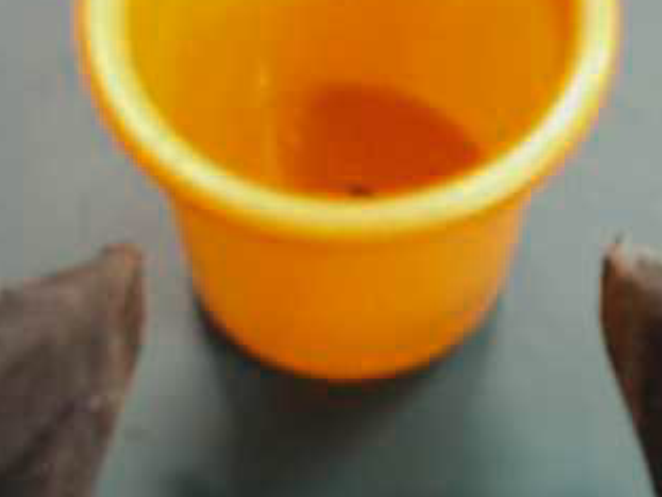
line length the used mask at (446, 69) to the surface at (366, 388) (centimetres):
Used mask not found.
